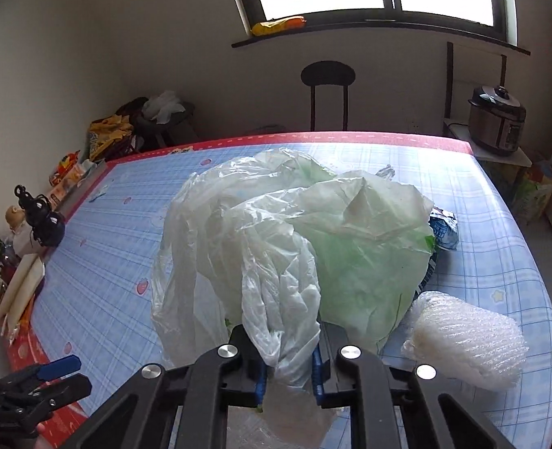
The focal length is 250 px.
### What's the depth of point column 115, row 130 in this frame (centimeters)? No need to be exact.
Roughly 102 centimeters.

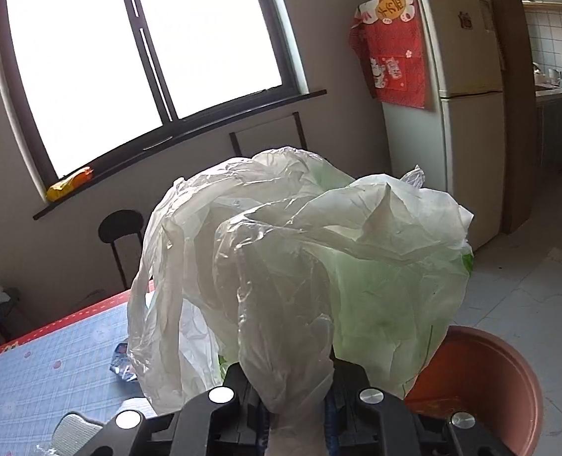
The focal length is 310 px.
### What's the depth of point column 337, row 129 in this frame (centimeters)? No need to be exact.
Roughly 158 centimeters.

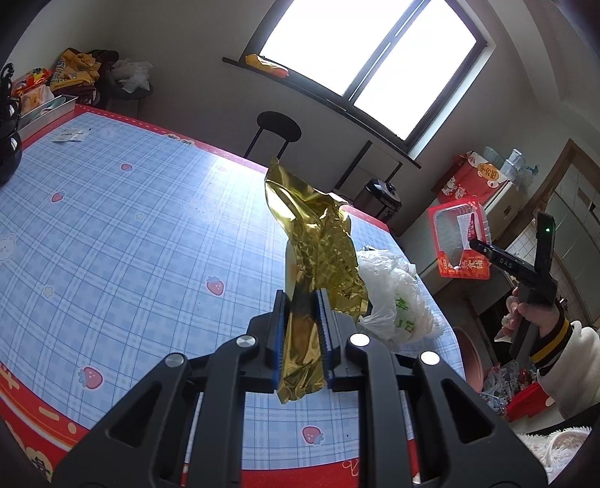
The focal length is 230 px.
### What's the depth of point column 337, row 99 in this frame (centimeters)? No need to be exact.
Roughly 127 centimeters.

